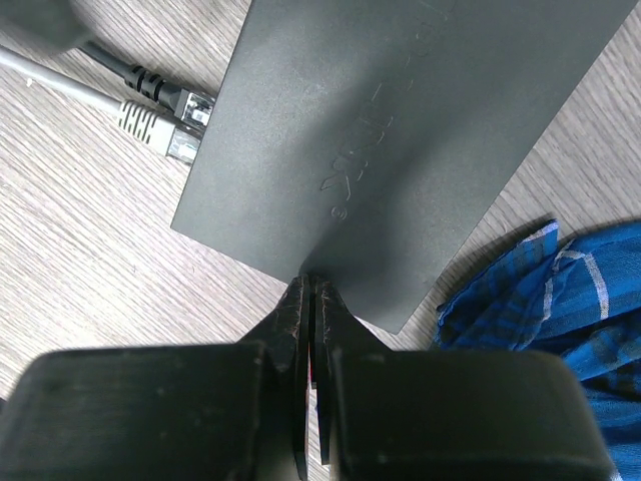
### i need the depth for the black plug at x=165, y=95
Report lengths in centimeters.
14.0 centimeters

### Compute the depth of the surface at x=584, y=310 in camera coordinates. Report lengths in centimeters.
15.9 centimeters

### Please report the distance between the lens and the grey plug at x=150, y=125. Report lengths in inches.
5.6 inches

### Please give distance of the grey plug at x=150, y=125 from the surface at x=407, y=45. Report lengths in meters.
0.094 meters

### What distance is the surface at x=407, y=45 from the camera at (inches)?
4.7 inches

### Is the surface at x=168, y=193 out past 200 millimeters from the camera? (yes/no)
no

